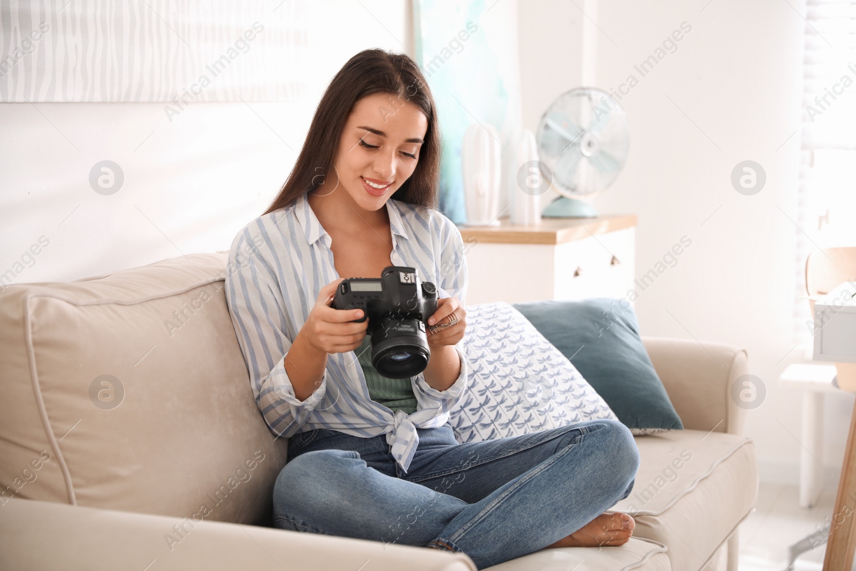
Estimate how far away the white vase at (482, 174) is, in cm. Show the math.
Edge pixels: (481, 124), (481, 225)
Physical size ~ 35.1 cm
Apparent size = 225 - 124 = 101 px
Focal length ~ 780 px
Distance = focal length * physical size / apparent size = 780 * 35.1 / 101 = 271.1 cm
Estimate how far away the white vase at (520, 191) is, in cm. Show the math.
Edge pixels: (525, 129), (525, 225)
Physical size ~ 34.0 cm
Apparent size = 225 - 129 = 96 px
Distance = focal length * physical size / apparent size = 780 * 34.0 / 96 = 276.2 cm
